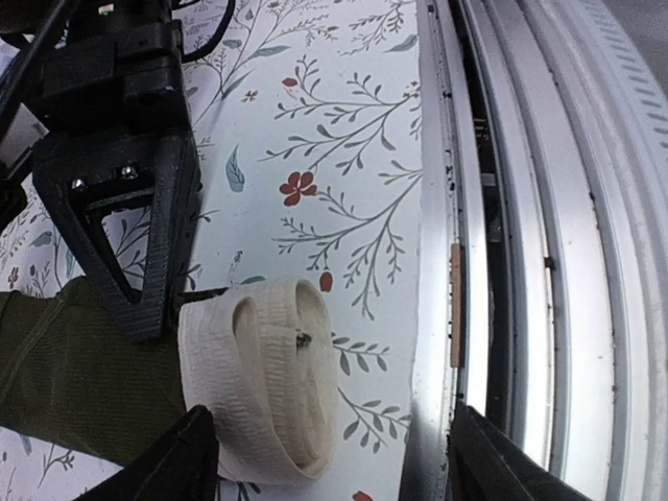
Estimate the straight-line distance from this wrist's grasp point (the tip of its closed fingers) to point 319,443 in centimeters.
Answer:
2.2

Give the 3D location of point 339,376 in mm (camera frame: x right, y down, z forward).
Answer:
(3, 49, 128)

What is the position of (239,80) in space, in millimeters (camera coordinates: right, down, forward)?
(-60, -108, 211)

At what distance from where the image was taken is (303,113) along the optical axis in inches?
7.32

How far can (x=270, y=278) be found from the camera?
15.0 centimetres

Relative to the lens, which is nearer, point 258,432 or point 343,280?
point 258,432

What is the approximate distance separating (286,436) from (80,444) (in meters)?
0.099

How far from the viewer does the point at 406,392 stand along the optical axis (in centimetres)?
12.1

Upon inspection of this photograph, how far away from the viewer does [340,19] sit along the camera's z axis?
8.70 inches

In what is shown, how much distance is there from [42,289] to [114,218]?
0.075 metres

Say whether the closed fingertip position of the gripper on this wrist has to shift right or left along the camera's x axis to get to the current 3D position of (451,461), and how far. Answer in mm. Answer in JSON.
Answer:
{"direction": "right", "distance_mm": 34}

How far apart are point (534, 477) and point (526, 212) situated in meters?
0.113

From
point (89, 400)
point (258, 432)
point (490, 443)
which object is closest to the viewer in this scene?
point (490, 443)

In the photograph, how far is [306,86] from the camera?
19.5 cm

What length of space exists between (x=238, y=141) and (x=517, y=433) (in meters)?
0.194

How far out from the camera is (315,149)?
17.3 centimetres

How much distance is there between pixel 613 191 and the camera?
132mm

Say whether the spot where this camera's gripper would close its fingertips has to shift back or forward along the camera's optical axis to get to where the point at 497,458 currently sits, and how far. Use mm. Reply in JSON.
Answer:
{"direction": "back", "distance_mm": 31}

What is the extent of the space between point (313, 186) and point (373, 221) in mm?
34

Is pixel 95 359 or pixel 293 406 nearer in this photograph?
pixel 293 406

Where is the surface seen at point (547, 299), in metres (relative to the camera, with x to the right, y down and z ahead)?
(0.086, 0.021, 0.123)

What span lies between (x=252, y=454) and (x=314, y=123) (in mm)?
156

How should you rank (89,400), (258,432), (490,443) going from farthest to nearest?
1. (89,400)
2. (258,432)
3. (490,443)

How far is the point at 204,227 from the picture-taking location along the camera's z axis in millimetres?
168

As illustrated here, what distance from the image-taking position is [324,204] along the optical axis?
0.522ft

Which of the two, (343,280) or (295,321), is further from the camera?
(343,280)

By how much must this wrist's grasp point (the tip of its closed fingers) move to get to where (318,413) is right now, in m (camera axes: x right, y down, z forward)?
(-0.005, 0.006, 0.019)
